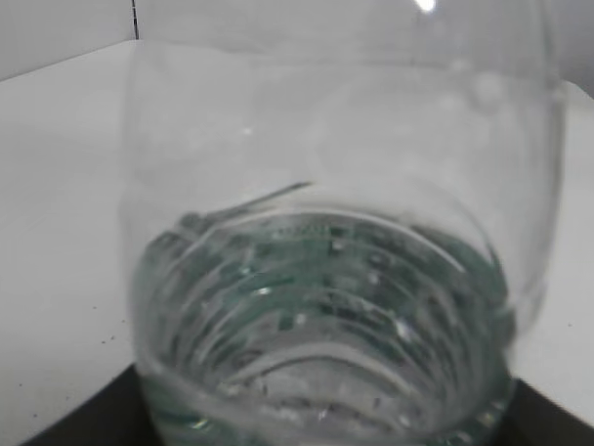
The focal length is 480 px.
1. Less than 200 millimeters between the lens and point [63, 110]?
No
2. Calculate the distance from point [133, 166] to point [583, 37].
Around 529 millimeters
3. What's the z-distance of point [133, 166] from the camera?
Around 335 millimeters
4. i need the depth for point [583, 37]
Around 555 millimeters
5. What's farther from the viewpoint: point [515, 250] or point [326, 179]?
Point [326, 179]
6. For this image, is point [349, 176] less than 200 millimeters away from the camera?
No
